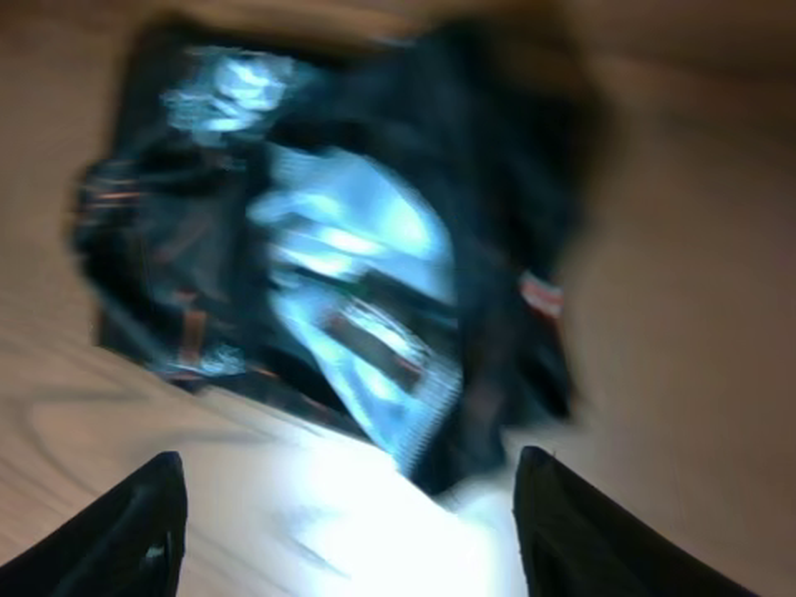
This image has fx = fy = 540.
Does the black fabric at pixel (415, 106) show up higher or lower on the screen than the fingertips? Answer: The black fabric at pixel (415, 106) is higher in the frame.
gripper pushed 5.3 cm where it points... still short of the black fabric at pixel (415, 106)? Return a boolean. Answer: true
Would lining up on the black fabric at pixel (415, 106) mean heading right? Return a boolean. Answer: true
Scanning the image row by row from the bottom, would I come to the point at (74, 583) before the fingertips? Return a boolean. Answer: True.
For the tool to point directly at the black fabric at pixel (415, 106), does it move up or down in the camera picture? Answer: Aiming the end effector at the black fabric at pixel (415, 106) requires, in the camera image, a move up.
